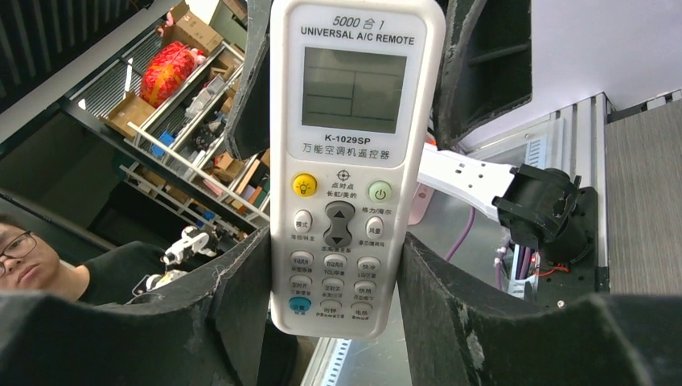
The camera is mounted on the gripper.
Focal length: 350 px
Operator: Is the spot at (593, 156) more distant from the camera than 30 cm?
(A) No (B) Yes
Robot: (B) Yes
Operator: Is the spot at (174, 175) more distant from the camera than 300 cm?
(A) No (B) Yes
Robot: (B) Yes
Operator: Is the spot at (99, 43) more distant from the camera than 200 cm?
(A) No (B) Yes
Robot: (B) Yes
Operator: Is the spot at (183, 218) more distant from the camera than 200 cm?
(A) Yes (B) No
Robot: (A) Yes
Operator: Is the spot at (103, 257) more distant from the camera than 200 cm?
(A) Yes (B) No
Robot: (B) No
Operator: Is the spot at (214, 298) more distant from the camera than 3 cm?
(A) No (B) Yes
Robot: (B) Yes
